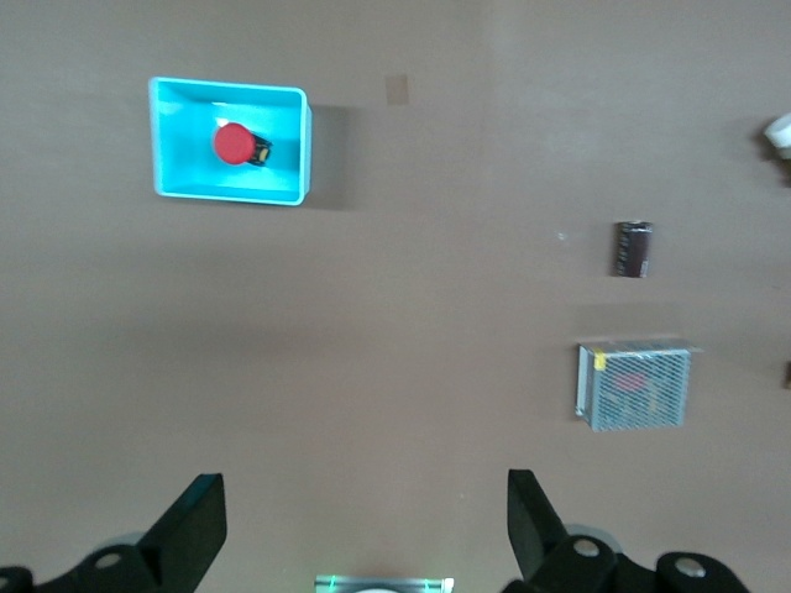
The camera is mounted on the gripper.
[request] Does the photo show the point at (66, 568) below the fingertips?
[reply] Yes.
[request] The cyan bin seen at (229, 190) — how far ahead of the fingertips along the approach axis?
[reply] 360 millimetres in the pointing direction.
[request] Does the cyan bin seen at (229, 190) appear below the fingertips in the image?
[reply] No.
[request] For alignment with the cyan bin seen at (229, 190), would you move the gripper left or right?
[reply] Left.
